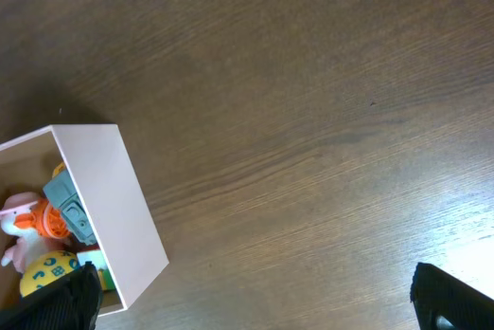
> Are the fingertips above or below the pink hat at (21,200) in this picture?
Below.
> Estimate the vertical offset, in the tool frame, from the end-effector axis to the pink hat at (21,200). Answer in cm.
11.4 cm down.
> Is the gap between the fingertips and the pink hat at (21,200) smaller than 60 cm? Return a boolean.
True
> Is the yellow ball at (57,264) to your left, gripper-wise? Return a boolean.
True
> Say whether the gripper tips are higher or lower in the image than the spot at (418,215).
Lower.
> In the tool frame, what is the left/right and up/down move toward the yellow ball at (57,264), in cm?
21.2 cm to the left, 16.2 cm down.
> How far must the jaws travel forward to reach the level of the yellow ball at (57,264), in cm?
Approximately 18.8 cm.
